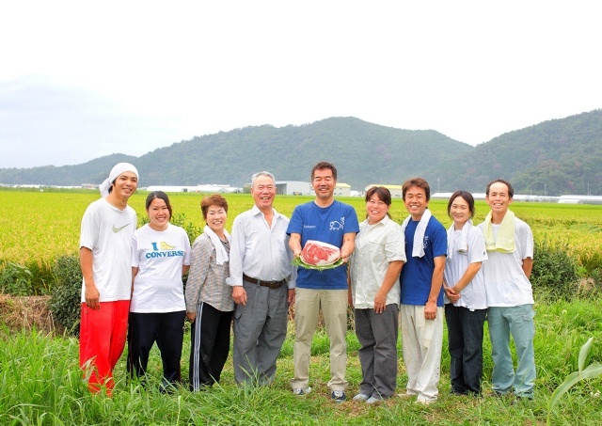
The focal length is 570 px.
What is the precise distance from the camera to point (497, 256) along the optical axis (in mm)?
5059

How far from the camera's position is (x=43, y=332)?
24.6ft

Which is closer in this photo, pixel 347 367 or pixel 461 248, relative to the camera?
pixel 461 248

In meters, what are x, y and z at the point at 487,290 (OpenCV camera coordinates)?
(1.65, 0.68, 5.02)

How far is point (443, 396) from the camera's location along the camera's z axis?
16.4 ft

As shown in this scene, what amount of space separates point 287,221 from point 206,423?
201 centimetres

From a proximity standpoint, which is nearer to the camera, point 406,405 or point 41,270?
point 406,405

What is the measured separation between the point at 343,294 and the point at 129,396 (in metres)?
1.97

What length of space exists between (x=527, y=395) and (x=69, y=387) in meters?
3.66

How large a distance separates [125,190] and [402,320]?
105 inches

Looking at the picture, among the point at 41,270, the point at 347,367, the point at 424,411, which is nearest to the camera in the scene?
the point at 424,411

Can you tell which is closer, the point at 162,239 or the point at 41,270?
the point at 162,239

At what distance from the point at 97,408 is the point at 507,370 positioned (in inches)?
135

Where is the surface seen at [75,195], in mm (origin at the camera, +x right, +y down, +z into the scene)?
(-18659, -1480, 47000)

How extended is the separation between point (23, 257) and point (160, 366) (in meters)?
3.98

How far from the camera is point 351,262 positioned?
5.19 metres

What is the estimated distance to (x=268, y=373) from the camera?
203 inches

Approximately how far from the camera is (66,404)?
369cm

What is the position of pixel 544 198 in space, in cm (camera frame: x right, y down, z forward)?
(2903, -168, 6775)

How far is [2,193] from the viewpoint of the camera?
43.2 m

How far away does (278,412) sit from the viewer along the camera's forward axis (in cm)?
420

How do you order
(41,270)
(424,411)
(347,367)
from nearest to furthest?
(424,411)
(347,367)
(41,270)

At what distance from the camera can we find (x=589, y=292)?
1062 cm
